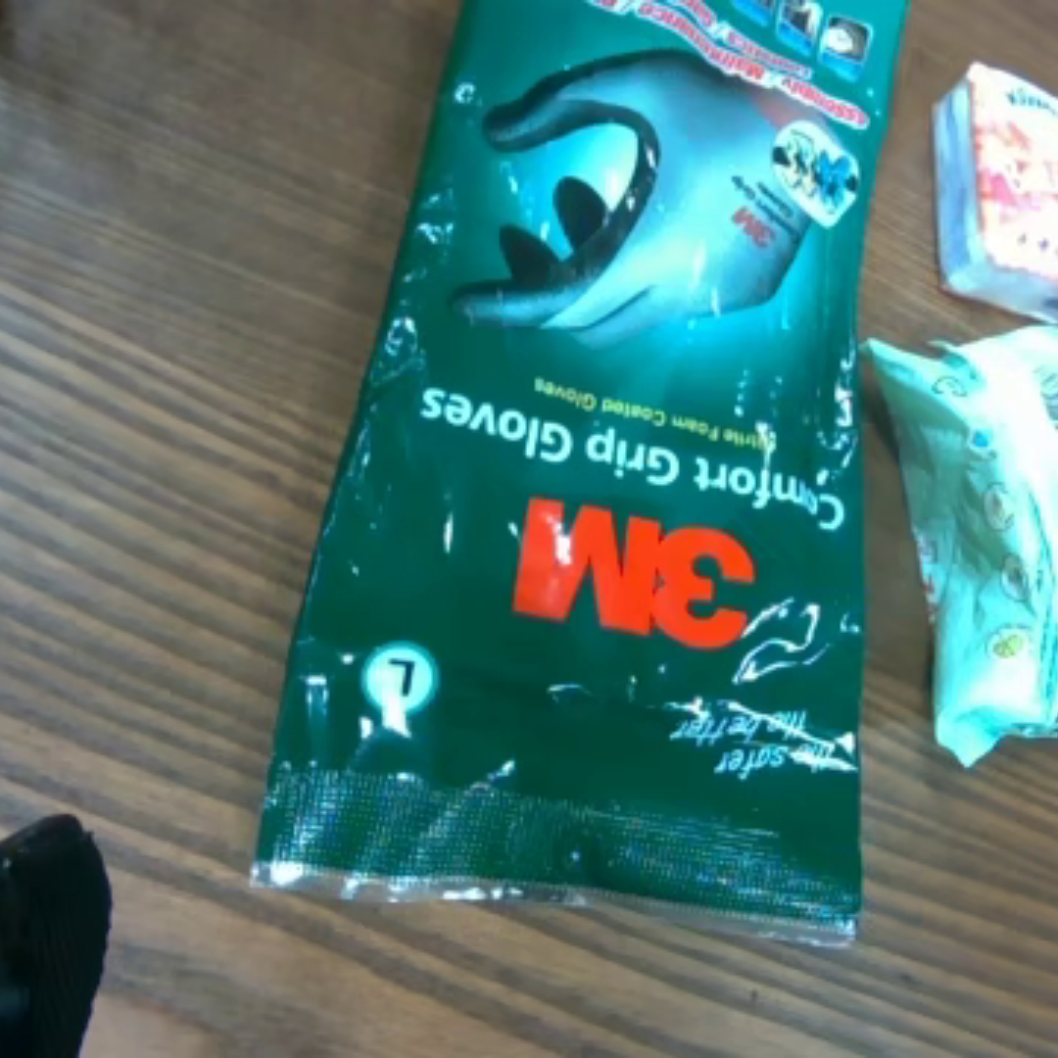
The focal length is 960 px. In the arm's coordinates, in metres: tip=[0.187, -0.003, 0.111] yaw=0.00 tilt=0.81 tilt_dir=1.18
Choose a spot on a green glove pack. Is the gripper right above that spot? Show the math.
Green glove pack: pixel (565, 730)
Where the gripper would land: (426, 829)
Error right in the picture ~ 0.029 m
Error up in the picture ~ 0.022 m
Picture right, in the arm's axes = (cos(yaw), sin(yaw)) = (cos(0.00), sin(0.00)) = (1.000, 0.000)
Picture up, in the arm's axes = (-sin(yaw), cos(yaw)) = (0.000, 1.000)
Move = error right * picture right + error up * picture up = 0.029 * (1.000, 0.000) + 0.022 * (0.000, 1.000) = (0.029, 0.022) m
Target = tip + move = (0.187, -0.003) + (0.029, 0.022) = (0.216, 0.019) m
Length of the move = sqrt(0.029**2 + 0.022**2) = 0.036 m
Lined up (within 0.02 m)? 0.036 >= 0.02, so no
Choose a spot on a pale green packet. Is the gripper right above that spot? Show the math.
Pale green packet: pixel (1041, 636)
Where the gripper would land: (426, 829)
Error right in the picture ~ 0.148 m
Error up in the picture ~ 0.047 m
Picture right, in the arm's axes = (cos(yaw), sin(yaw)) = (cos(0.00), sin(0.00)) = (1.000, 0.000)
Picture up, in the arm's axes = (-sin(yaw), cos(yaw)) = (0.000, 1.000)
Move = error right * picture right + error up * picture up = 0.148 * (1.000, 0.000) + 0.047 * (0.000, 1.000) = (0.148, 0.047) m
Target = tip + move = (0.187, -0.003) + (0.148, 0.047) = (0.335, 0.044) m
Length of the move = sqrt(0.148**2 + 0.047**2) = 0.155 m
Lined up (within 0.02 m)? 0.155 >= 0.02, so no
